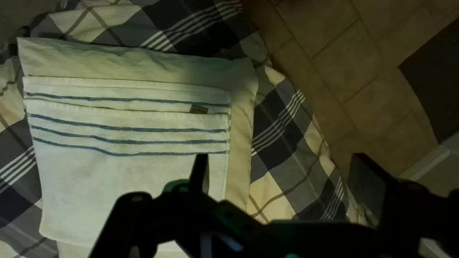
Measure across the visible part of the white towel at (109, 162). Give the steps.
Physical span ≈ 37.6 cm
Endpoints: (37, 160), (227, 167)
Apparent span = √((227 − 37)² + (167 − 160)²) = 190 px
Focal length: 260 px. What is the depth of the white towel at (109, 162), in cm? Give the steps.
Distance = focal length × physical span / apparent span = 260 × 37.6 / 190 = 51.5 cm
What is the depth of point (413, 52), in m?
1.33
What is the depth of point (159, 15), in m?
0.54
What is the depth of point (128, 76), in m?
0.48
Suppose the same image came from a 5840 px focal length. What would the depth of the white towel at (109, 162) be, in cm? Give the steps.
Distance = focal length × physical span / apparent span = 5840 × 37.6 / 190 = 1155.7 cm
